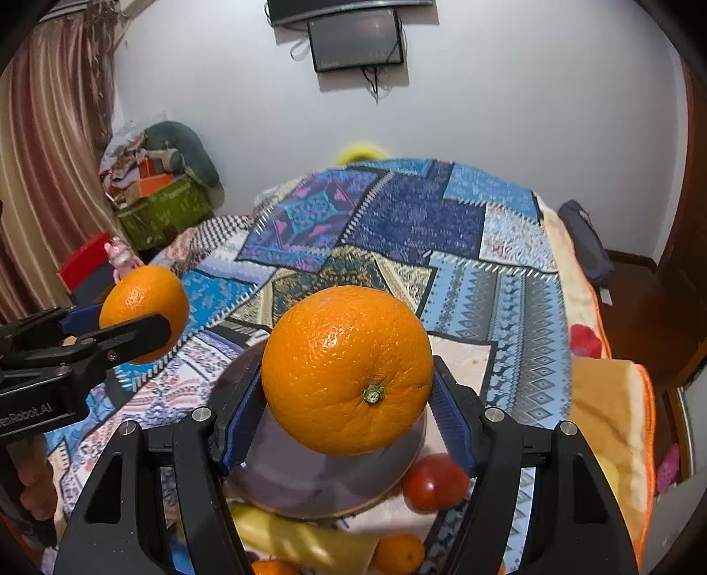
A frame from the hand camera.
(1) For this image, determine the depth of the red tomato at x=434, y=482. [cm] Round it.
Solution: 14
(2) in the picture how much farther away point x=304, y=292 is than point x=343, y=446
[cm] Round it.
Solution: 29
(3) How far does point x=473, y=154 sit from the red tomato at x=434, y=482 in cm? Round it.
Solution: 135
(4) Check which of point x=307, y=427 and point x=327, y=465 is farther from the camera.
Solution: point x=327, y=465
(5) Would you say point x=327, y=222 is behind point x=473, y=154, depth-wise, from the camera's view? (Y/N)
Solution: N
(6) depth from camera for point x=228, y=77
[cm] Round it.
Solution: 101
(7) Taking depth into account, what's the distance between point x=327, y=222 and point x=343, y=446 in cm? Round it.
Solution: 43
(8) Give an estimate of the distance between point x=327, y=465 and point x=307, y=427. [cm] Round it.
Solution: 14
